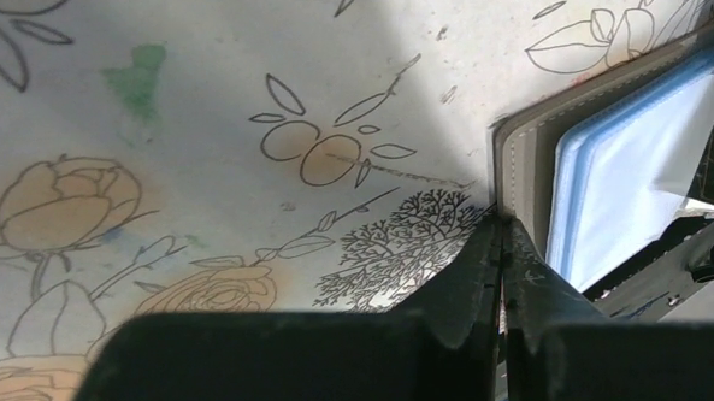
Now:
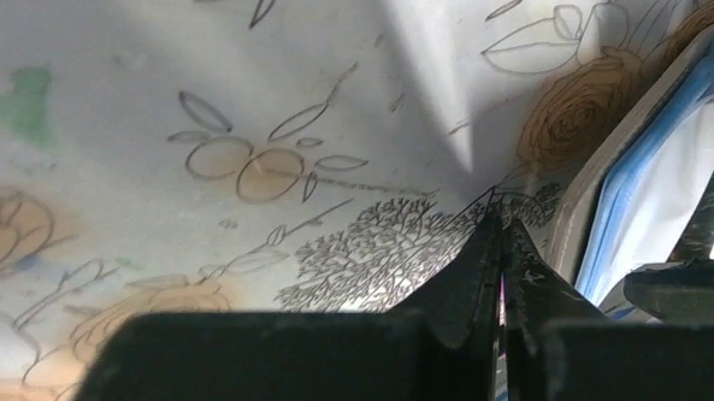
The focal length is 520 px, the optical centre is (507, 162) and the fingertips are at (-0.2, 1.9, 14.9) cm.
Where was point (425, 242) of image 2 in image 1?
[455, 235]
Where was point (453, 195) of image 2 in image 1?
[485, 189]
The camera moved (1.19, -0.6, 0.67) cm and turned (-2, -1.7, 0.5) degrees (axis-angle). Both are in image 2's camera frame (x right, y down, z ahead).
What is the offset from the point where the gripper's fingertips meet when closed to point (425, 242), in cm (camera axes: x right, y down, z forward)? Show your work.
Match in image 1: (455, 235)
Lens distortion: small
Without the rotation = (455, 235) rotated by (2, 1.7, -0.5) degrees = (471, 217)
Parallax in x = 471 - 425 = 46 px
Pixels from centre = 471 - 507 = -36 px
Depth = (focal length * move right - pixels from centre * move ahead) / parallax = (520 * 1.19 - (-36) * 0.67) / 46 = (618.8 - (-24.12)) / 46 = 642.92 / 46 = 14.0 cm
Right of the camera = (x - centre x) * depth / focal length = (425 - 507) * 14.0 / 520 = -2.2 cm
Down from the camera = (y - centre y) * depth / focal length = (242 - 162) * 14.0 / 520 = 2.2 cm
From the fingertips = (right, down, depth) - fingertips = (-2.2, 2.2, 14.0) - (-0.2, 1.9, 14.9) = (-2.0, 0.3, -0.9) cm
If I closed now, would that point be between the fingertips? yes
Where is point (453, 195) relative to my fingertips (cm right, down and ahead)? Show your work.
Match in image 1: (485, 189)
Lens distortion: small
Without the rotation = (485, 189) rotated by (2, 1.7, -0.5) degrees = (501, 171)
Parallax in x = 501 - 453 = 48 px
Pixels from centre = 501 - 507 = -6 px
Depth = (focal length * move right - pixels from centre * move ahead) / parallax = (520 * 1.19 - (-6) * 0.67) / 48 = (618.8 - (-4.02)) / 48 = 622.82 / 48 = 13.0 cm
Right of the camera = (x - centre x) * depth / focal length = (453 - 507) * 13.0 / 520 = -1.4 cm
Down from the camera = (y - centre y) * depth / focal length = (195 - 162) * 13.0 / 520 = 0.8 cm
From the fingertips = (right, down, depth) - fingertips = (-1.4, 0.8, 13.0) - (-0.2, 1.9, 14.9) = (-1.2, -1.1, -1.9) cm
If I closed now, would that point be between the fingertips? no
